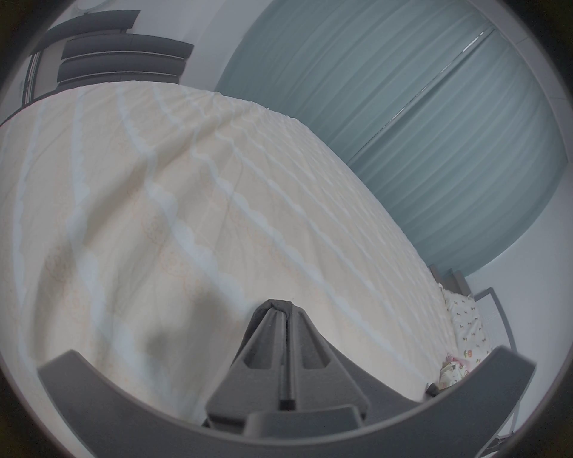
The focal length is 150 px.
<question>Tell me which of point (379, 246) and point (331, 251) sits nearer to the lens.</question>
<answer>point (331, 251)</answer>
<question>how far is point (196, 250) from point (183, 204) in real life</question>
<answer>approx. 1.8 inches</answer>
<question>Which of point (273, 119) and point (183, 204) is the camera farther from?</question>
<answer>point (273, 119)</answer>
